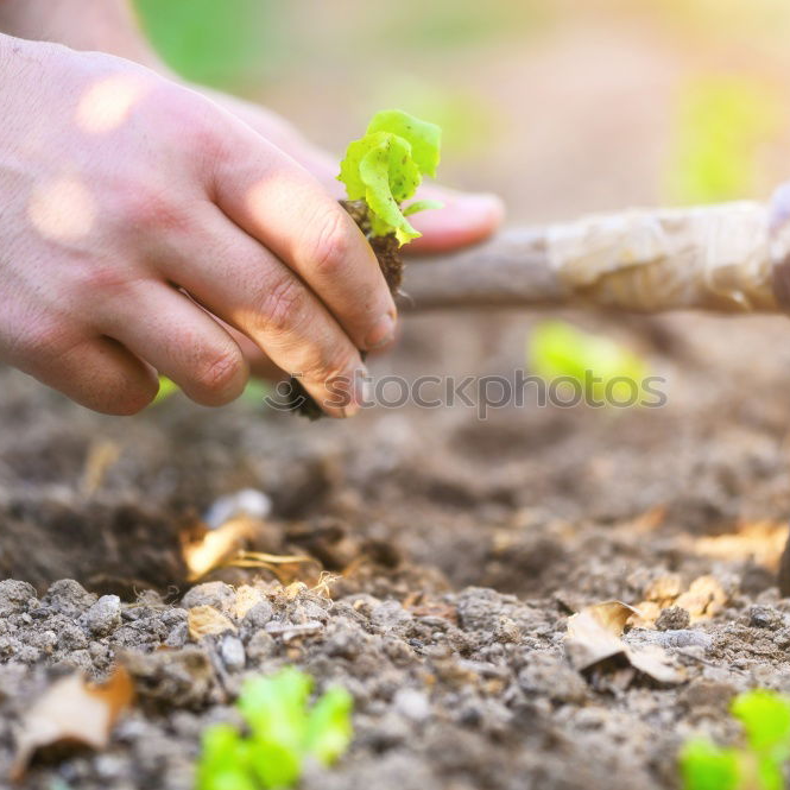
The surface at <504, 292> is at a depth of 0.585m.
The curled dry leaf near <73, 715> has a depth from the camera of 0.406m.
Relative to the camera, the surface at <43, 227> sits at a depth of 0.466m.
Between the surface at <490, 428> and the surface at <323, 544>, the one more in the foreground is the surface at <323, 544>.
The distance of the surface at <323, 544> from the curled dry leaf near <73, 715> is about 0.169m.
